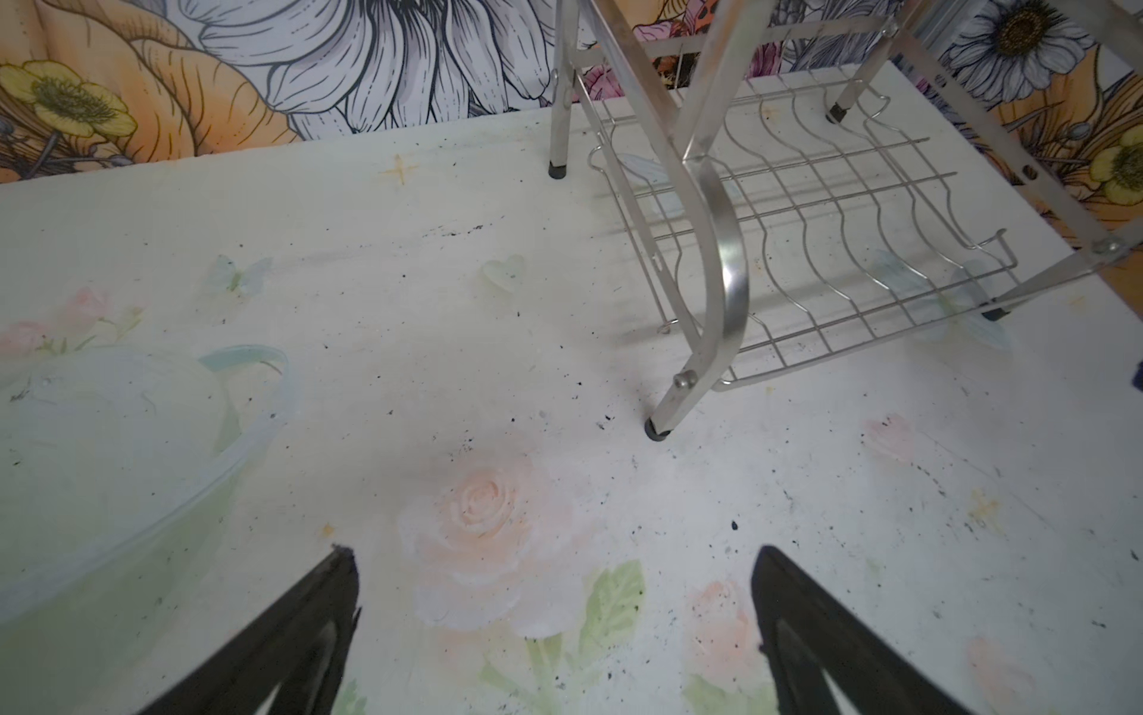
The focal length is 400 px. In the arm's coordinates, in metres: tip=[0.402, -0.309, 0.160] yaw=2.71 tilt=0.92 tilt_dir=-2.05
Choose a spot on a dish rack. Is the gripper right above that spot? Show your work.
Dish rack: at (783, 174)
Spot straight below the gripper: (541, 562)
Gap right in the picture ~ 0.230 m
Gap up in the picture ~ 0.314 m
Picture right, in the arm's axes = (cos(yaw), sin(yaw)) = (cos(2.71), sin(2.71)) = (-0.908, 0.418)
Picture up, in the arm's axes = (-sin(yaw), cos(yaw)) = (-0.418, -0.908)
Move = gap right * picture right + gap up * picture up = 0.230 * (-0.908, 0.418) + 0.314 * (-0.418, -0.908) = (-0.340, -0.189) m
Target = tip + move = (0.402, -0.309) + (-0.340, -0.189) = (0.062, -0.498) m
Length of the move = sqrt((-0.340)**2 + (-0.189)**2) = 0.389 m
Lined up (within 0.02 m)? 0.389 >= 0.02, so no
